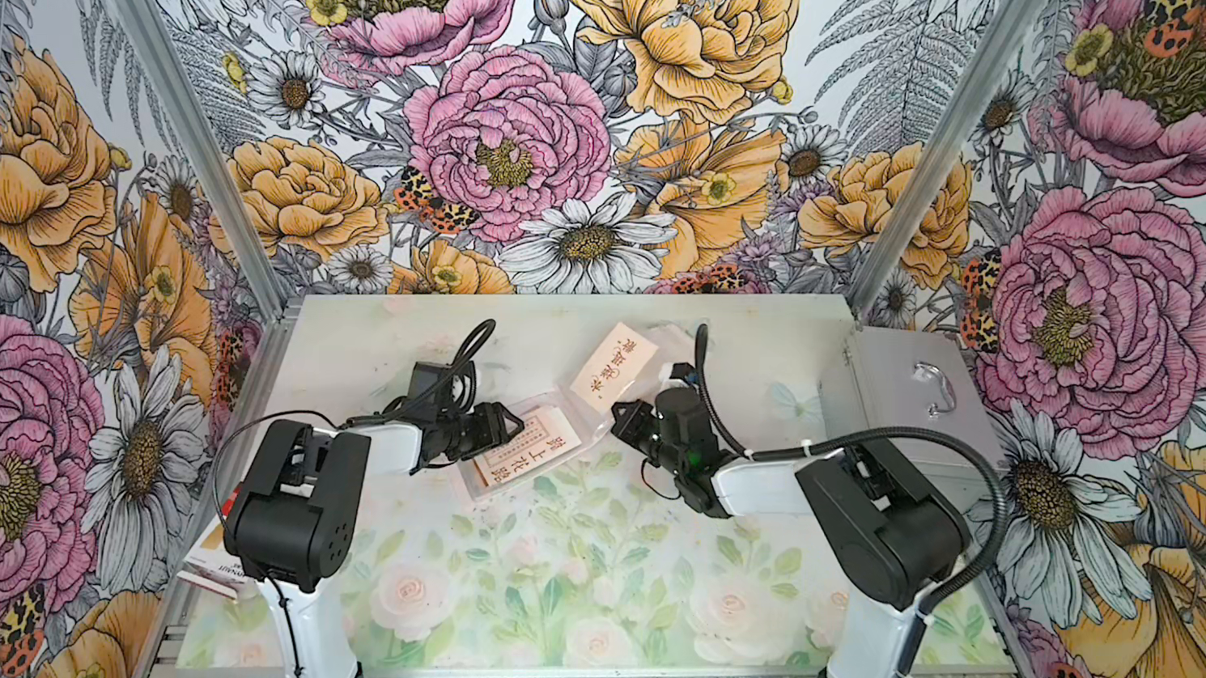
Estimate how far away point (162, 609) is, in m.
0.906
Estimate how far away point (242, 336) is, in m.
1.157
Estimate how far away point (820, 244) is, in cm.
118.7
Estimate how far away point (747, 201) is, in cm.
110.3
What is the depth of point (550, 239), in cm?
117.0
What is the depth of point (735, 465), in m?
0.712
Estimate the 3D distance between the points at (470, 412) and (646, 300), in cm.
54.4
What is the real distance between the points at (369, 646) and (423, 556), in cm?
13.8
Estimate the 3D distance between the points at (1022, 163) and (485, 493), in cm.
91.0
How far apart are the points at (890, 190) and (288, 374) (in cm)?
113.8
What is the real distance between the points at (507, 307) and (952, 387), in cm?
76.9
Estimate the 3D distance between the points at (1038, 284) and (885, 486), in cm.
48.9
